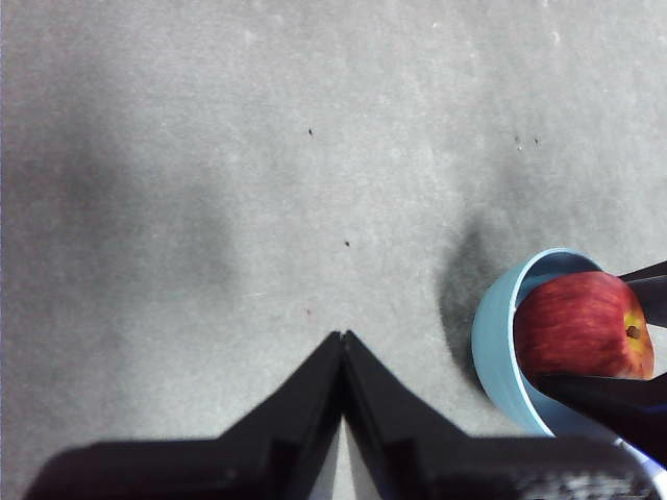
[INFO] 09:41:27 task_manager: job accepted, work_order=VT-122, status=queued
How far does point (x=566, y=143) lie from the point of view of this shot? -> 0.420 m
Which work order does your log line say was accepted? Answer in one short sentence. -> The accepted work order is VT-122.
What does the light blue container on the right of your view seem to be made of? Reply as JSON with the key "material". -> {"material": "plastic"}
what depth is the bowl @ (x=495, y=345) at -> 0.264 m
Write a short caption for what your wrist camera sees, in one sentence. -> A red apple sits in a light blue bowl on a speckled grey surface, with black gripper parts in the foreground.
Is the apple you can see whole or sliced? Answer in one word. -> Whole
